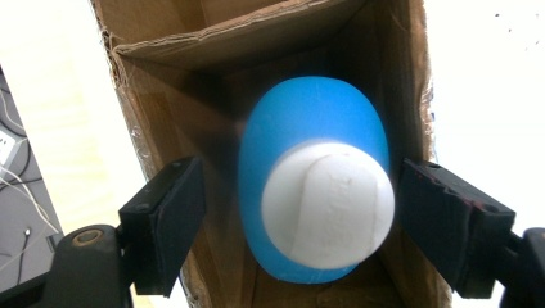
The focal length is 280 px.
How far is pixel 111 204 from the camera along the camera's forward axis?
0.30m

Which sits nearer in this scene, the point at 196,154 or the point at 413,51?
the point at 413,51

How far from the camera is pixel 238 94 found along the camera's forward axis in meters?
0.25

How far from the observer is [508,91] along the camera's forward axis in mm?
244

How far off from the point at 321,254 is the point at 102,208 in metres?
0.31

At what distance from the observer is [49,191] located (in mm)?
306

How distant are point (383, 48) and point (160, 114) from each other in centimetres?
9.2

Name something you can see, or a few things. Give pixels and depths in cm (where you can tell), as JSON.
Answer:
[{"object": "corrugated cardboard box", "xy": [193, 39], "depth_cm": 8.9}, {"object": "smooth blue bottle", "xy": [302, 121]}]

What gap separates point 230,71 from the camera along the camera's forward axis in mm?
227

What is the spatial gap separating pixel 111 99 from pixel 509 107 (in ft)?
1.21

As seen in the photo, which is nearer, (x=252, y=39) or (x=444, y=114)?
(x=252, y=39)

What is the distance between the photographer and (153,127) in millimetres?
105

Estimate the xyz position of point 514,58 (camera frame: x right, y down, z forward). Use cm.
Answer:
(20.8, -8.3, 23.9)

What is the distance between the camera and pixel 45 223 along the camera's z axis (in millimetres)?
1031

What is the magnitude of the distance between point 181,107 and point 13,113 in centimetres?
117.0

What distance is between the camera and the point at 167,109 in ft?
0.40

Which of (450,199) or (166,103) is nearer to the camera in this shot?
(450,199)

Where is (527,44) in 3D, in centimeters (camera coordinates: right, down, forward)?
(21.7, -9.4, 23.6)
